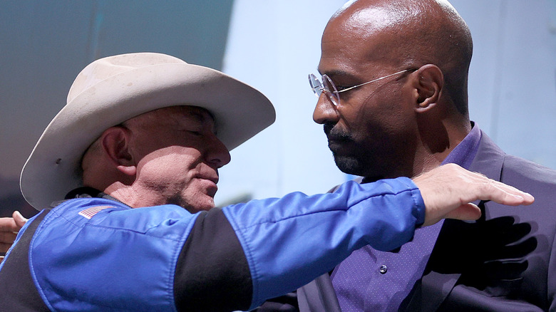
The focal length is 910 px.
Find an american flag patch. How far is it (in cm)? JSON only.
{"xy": [93, 211], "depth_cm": 111.6}
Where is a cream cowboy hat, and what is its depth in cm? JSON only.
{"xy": [131, 100], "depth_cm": 123.3}
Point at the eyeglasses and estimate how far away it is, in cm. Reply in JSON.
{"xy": [333, 88], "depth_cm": 132.8}
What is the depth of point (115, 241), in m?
1.039
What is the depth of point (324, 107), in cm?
133.4
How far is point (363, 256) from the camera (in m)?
1.314
